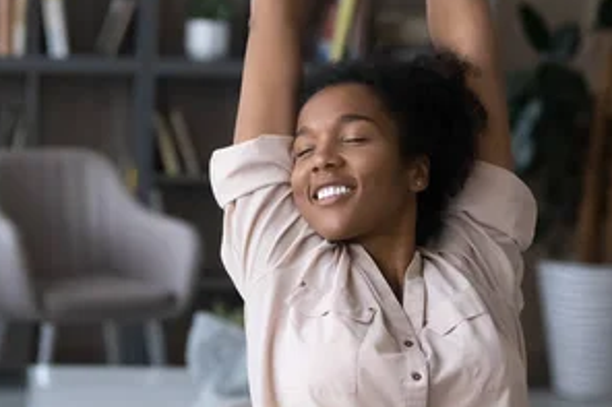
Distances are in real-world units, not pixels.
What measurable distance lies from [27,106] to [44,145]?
23cm

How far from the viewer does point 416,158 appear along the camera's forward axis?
2.20 metres

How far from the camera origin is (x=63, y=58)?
6664 mm

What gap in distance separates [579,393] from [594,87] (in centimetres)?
124

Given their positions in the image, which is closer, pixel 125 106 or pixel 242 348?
pixel 242 348

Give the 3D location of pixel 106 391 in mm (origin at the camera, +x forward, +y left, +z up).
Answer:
(4711, 516, -486)

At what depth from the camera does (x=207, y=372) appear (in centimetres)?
478

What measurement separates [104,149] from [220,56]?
651 millimetres

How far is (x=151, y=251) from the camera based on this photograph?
19.6 feet

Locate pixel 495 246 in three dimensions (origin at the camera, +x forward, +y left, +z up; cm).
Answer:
(219, -23, -5)

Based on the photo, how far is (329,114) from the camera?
2.16 m

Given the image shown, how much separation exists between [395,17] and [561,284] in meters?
1.18

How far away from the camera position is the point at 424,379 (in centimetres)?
202

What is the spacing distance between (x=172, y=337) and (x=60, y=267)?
97 cm

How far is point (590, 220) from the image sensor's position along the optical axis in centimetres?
677

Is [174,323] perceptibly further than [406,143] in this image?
Yes

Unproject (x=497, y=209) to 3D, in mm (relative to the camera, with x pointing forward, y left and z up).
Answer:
(2210, -232, -8)

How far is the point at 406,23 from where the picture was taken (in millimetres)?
6857

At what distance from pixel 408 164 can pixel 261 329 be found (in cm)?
29

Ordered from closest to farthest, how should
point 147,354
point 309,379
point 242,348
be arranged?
point 309,379
point 242,348
point 147,354

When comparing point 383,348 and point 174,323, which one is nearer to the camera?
point 383,348

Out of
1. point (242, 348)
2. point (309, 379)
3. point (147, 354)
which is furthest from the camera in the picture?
point (147, 354)

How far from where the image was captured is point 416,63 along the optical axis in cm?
224
